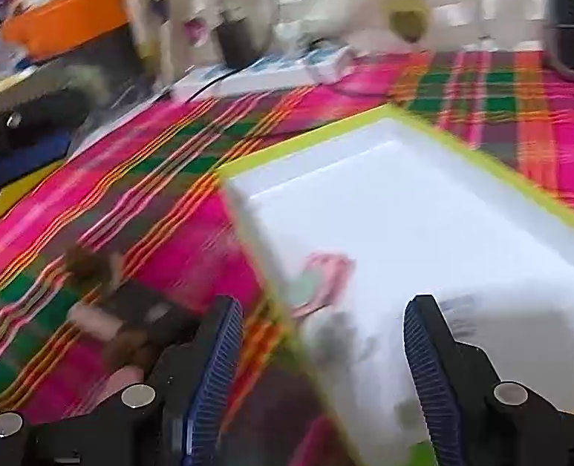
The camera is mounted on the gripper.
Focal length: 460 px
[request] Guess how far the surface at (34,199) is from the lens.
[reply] Maybe 49.5 cm.
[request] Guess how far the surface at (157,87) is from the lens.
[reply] Maybe 71.0 cm.
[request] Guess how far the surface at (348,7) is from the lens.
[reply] Maybe 56.1 cm.
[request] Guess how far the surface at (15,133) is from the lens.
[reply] Maybe 15.4 cm.
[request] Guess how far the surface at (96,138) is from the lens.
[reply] Maybe 62.9 cm.
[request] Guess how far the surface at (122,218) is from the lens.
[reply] Maybe 39.6 cm.
